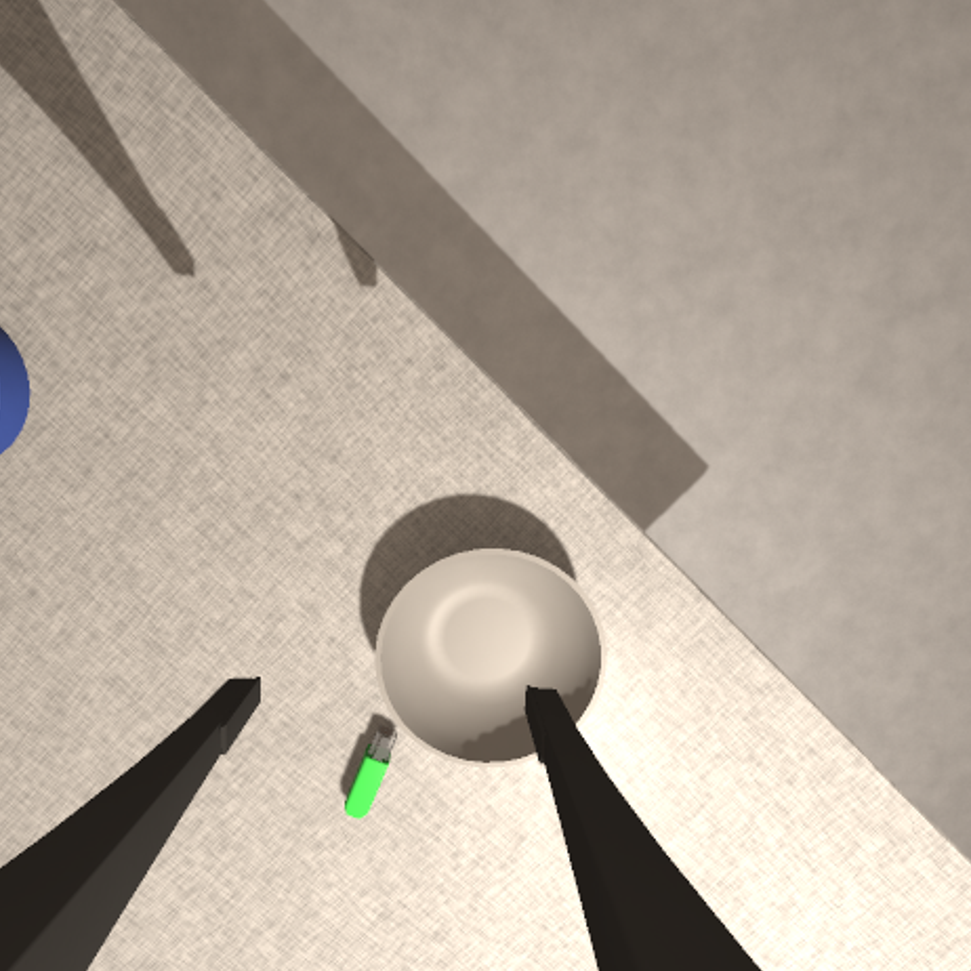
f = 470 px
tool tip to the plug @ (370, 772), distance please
19 centimeters

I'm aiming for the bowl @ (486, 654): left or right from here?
Right

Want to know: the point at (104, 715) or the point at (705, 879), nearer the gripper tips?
The point at (104, 715)

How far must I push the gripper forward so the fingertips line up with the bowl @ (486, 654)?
14 centimeters

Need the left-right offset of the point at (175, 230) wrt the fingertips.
Left: 13 centimeters

